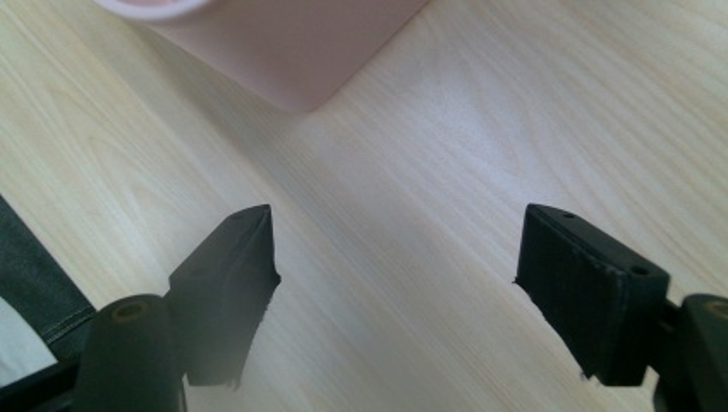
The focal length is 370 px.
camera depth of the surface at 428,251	20.5 centimetres
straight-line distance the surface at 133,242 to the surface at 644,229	29.0 centimetres
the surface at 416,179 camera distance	20.5 centimetres
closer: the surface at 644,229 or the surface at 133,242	the surface at 644,229
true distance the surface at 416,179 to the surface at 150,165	15.8 centimetres
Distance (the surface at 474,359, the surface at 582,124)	13.9 centimetres
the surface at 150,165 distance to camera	22.2 centimetres
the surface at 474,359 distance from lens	20.4 centimetres
